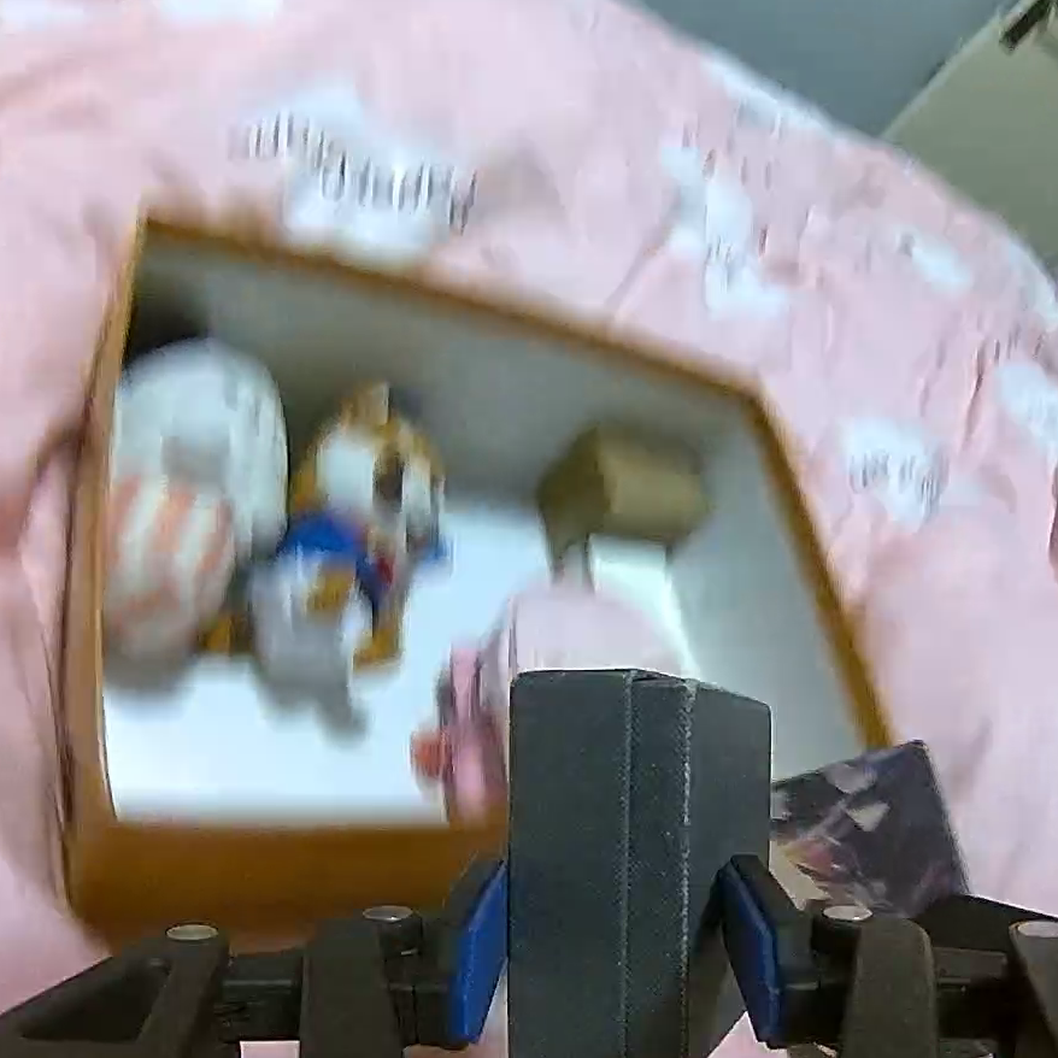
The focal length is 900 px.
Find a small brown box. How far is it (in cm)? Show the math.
Location: (629, 486)
Opposite edges: (535, 505), (703, 474)
Apparent size = sqrt((703 - 535)**2 + (505 - 474)**2) = 171 px
Actual size ~ 8.7 cm
Distance from the camera = focal length * actual size / apparent size = 900 * 8.7 / 171 = 45.8 cm
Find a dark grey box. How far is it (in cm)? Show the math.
Location: (629, 870)
Opposite edges: (507, 878), (718, 882)
Apparent size = sqrt((718 - 507)**2 + (882 - 878)**2) = 211 px
Actual size ~ 3.2 cm
Distance from the camera = focal length * actual size / apparent size = 900 * 3.2 / 211 = 13.6 cm
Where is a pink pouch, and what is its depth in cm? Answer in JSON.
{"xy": [587, 629], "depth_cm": 36.1}
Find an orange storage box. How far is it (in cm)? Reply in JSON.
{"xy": [260, 864], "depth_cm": 20.8}
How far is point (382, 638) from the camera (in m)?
0.327
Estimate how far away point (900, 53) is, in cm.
176.1
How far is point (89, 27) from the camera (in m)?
0.352
